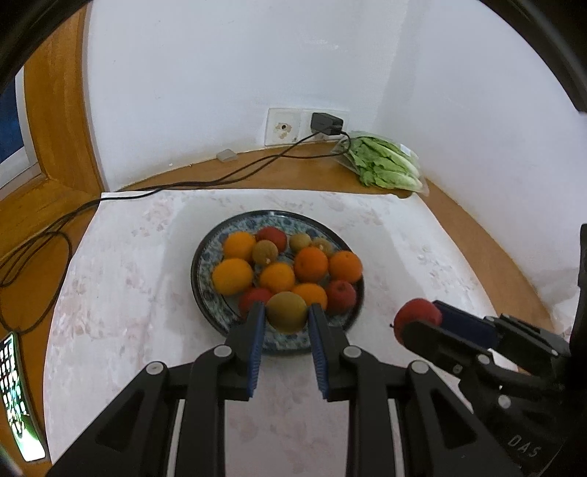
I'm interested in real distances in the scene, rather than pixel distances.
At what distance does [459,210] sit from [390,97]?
39.3 cm

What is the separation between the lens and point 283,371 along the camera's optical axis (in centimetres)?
17.1

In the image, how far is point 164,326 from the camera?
0.573 ft

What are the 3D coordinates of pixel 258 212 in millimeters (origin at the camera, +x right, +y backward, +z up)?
(-31, -268, 46)

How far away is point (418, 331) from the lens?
96 millimetres

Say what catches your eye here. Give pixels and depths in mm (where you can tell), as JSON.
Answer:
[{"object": "small yellow-green fruit", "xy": [287, 310], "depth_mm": 114}, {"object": "lit phone", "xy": [15, 396]}, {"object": "white flowered tablecloth", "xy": [128, 294], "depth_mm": 185}, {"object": "charger", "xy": [325, 122], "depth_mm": 426}, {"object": "blue patterned plate", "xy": [206, 290], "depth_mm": 196}]

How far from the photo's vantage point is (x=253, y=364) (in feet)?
0.25

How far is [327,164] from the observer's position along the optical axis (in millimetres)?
439

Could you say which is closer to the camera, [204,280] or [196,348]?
[196,348]

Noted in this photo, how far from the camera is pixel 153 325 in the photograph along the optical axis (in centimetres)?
17.3

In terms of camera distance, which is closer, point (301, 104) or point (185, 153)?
point (185, 153)

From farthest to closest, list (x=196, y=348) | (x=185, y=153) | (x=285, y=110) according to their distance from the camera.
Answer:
(x=285, y=110) → (x=185, y=153) → (x=196, y=348)

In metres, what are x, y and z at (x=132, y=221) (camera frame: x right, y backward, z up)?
(-0.202, -0.250, 0.039)

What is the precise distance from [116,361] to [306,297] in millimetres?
183

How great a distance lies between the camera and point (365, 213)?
341mm

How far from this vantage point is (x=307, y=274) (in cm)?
21.0

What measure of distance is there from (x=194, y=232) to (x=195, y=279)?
85 millimetres

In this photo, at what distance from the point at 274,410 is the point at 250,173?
34.7 centimetres
